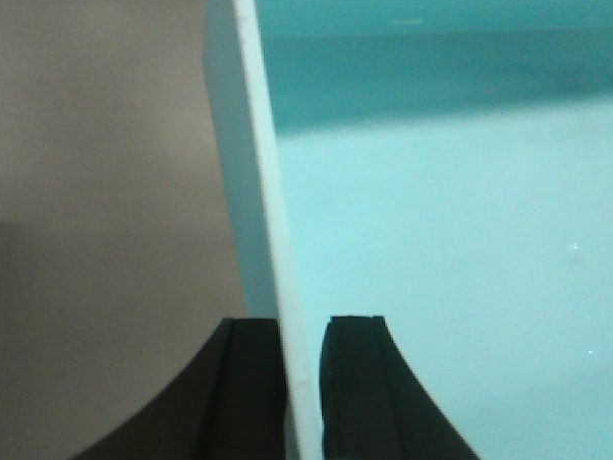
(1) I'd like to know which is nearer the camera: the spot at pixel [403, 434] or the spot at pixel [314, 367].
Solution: The spot at pixel [403, 434].
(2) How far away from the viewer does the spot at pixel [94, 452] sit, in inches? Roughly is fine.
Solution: The spot at pixel [94, 452] sits about 3 in away.
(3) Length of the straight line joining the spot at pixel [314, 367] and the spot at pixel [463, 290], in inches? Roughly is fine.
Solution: Straight line: 3 in.
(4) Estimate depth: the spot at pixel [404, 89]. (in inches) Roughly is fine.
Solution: 9 in from the camera.
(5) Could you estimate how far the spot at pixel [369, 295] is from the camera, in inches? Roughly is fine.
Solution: I'd say 8 in.
